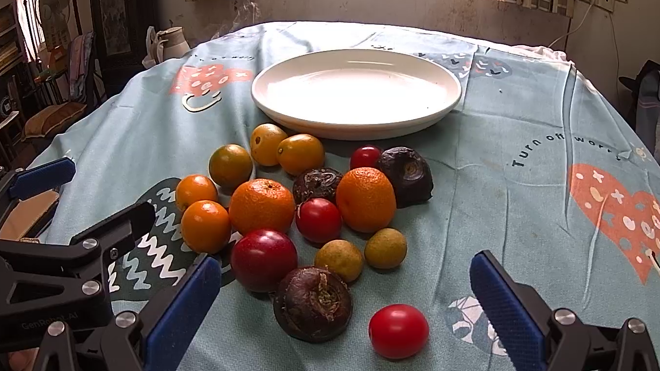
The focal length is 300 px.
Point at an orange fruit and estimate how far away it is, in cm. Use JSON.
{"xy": [365, 202], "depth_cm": 19.3}
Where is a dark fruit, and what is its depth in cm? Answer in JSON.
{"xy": [312, 303], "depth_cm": 14.1}
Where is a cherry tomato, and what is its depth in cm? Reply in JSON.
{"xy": [398, 329], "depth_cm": 13.0}
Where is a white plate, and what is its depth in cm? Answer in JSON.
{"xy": [339, 94], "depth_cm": 37.5}
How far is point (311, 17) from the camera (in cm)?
117.2
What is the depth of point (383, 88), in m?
0.388
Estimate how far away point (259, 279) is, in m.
0.157
